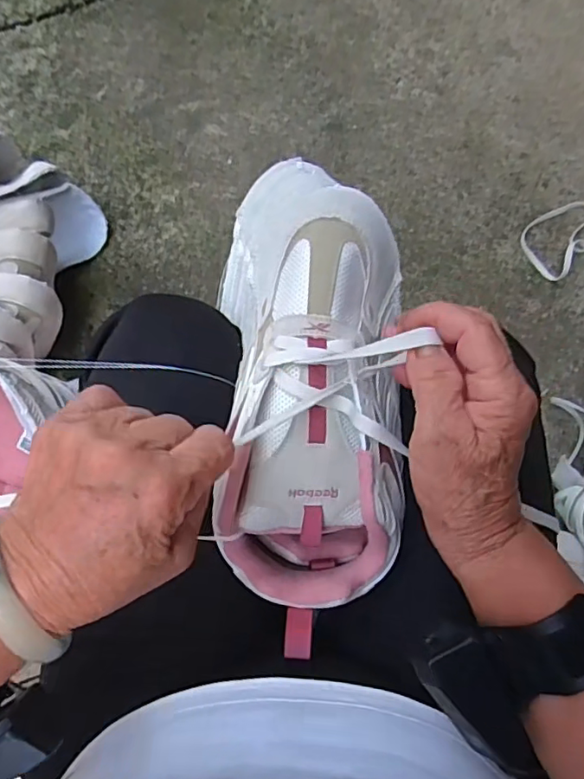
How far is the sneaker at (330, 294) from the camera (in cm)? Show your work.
Edges: (309, 162), (306, 658)
True size parallel to the image plane ~ 29.6 cm
Size in pixels = sqrt((309 - 306)**2 + (658 - 162)**2) = 496 px
Focal length ~ 560 px
Distance from the camera = focal length * true size / size in pixels = 560 * 29.6 / 496 = 33.4 cm
